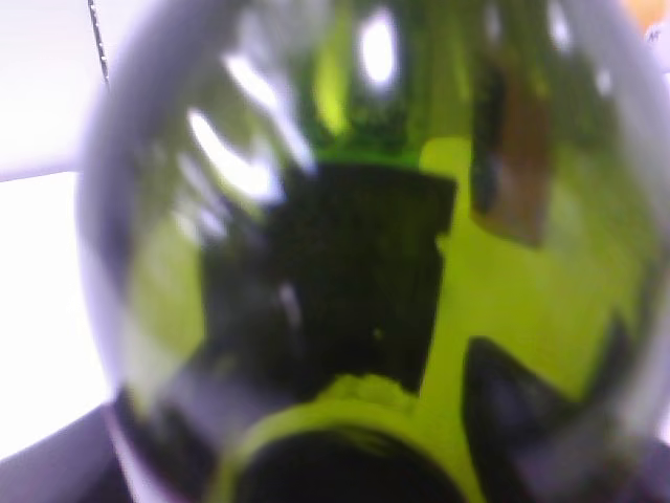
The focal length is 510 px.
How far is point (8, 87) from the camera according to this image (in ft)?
1.04

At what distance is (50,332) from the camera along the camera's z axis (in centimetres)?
22.2

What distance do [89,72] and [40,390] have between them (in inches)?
8.60

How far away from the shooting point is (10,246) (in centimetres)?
27.2

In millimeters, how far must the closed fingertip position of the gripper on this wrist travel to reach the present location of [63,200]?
262

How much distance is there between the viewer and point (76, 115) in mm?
343

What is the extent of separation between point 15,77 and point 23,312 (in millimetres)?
165

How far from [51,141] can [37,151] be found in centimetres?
1.1

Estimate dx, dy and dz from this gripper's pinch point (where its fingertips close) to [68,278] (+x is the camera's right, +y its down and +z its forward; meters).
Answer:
(-0.134, -0.012, 0.133)

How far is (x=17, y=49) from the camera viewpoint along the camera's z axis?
30.9 cm

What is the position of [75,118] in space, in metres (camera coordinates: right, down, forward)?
(-0.174, -0.077, 0.344)

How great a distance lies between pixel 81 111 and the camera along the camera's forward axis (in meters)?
0.34

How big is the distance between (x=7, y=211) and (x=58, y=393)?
0.15 meters

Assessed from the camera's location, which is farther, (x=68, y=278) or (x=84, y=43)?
(x=84, y=43)

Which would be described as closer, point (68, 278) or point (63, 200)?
point (68, 278)

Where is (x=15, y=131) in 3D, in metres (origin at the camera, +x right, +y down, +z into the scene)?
(-0.206, -0.066, 0.330)

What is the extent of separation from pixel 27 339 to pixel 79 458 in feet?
0.58

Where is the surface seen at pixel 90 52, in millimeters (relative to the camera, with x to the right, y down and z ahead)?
(-158, -116, 330)

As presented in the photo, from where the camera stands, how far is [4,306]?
0.770ft

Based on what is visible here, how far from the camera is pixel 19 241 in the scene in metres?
0.28

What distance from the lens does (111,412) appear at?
0.08 meters

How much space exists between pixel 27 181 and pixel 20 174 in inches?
0.59
